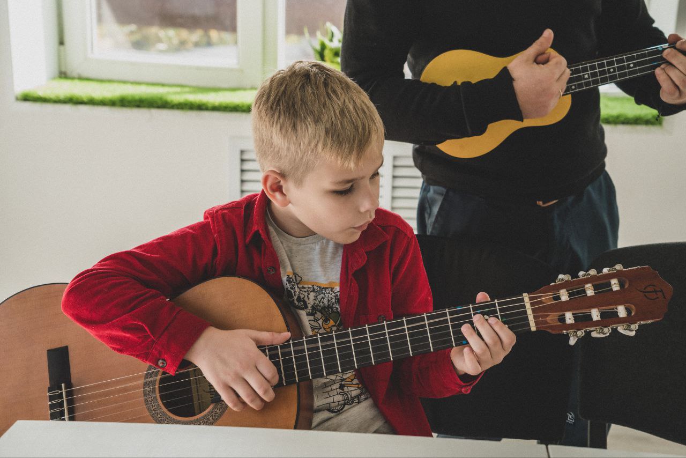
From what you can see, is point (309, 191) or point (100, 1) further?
point (100, 1)

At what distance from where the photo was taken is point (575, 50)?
4.30ft

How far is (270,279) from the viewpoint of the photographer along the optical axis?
111 centimetres

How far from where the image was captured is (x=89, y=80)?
240 centimetres

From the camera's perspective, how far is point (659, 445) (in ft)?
6.29

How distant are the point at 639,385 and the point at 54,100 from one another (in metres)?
2.15

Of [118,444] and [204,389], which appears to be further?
[204,389]

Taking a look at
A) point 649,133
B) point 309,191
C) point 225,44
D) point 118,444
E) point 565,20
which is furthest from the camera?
point 225,44

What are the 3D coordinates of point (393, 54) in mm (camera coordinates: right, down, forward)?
(118, -406, 1256)

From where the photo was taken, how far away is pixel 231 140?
214 centimetres

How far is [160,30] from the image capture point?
7.90ft

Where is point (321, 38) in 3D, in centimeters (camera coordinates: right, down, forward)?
(-9, -80, 225)

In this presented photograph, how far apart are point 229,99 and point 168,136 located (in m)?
0.28

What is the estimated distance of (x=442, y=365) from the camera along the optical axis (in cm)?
105

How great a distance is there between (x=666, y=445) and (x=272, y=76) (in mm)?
1887

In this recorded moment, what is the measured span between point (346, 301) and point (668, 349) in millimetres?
709

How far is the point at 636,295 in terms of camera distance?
82cm

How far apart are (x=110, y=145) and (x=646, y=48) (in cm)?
186

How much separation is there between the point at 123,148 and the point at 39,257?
0.58 m

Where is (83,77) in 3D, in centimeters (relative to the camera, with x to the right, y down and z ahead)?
(-117, -68, 242)

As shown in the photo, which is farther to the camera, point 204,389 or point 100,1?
point 100,1

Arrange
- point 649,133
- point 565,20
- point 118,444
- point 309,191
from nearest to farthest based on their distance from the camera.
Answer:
point 118,444 < point 309,191 < point 565,20 < point 649,133

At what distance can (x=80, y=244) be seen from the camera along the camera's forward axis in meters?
2.21
